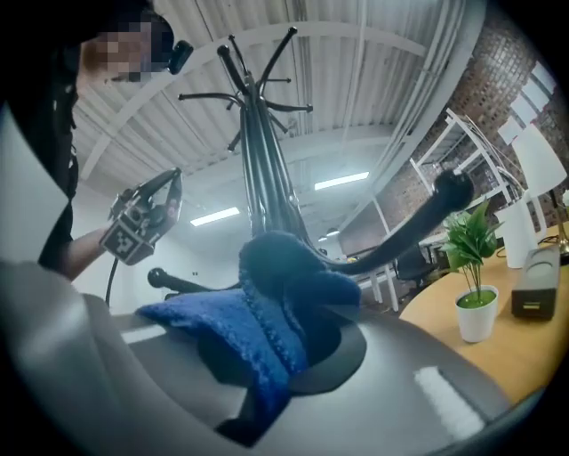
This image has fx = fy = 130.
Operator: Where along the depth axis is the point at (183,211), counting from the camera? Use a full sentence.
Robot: The distance between the lens and the point at (183,211) is 10.0 ft.
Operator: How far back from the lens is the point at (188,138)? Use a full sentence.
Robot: From the viewpoint of this photo, the point at (188,138) is 5.0 ft away.
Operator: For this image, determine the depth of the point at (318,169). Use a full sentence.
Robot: In this image, the depth of the point at (318,169) is roughly 9.9 ft.
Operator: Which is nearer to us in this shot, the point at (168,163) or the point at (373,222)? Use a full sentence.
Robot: Of the point at (168,163) and the point at (373,222), the camera is closer to the point at (168,163).
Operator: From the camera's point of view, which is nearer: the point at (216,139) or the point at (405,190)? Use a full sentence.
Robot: Between the point at (216,139) and the point at (405,190), the one that comes first in depth is the point at (216,139).
